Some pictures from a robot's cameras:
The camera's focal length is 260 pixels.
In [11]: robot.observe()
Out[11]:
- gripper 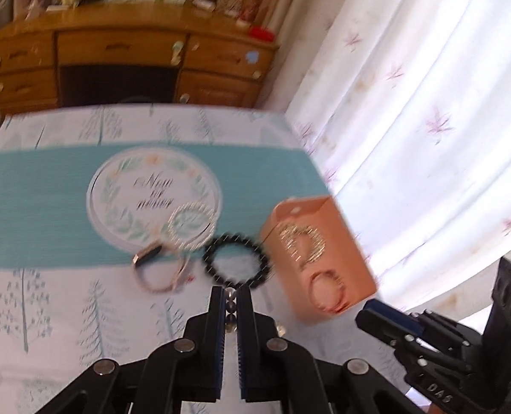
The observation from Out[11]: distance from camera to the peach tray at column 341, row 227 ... 0.414 m
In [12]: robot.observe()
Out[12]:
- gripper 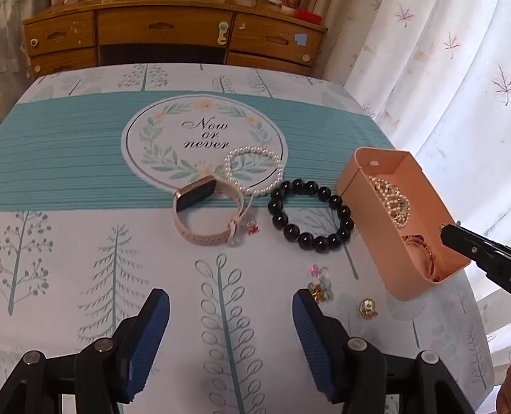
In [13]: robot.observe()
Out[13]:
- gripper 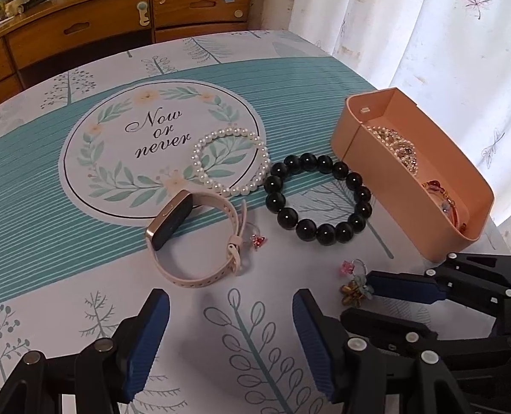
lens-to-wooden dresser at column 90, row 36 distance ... 0.584 m
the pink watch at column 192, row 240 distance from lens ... 0.177 m
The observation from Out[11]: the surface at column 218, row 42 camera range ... 0.822 m
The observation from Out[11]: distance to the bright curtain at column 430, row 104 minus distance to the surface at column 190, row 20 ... -0.431 m
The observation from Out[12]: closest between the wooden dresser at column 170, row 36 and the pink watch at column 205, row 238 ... the pink watch
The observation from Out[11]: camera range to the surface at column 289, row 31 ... 0.835 m
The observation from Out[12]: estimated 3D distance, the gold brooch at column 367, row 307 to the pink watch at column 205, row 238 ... 0.160 m
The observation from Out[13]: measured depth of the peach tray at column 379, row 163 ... 0.205 m
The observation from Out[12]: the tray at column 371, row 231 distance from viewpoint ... 0.255 m
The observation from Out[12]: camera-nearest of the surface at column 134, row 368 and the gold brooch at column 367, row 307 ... the surface at column 134, row 368
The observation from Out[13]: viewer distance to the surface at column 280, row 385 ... 0.132 m
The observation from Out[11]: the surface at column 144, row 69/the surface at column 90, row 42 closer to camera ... the surface at column 90, row 42
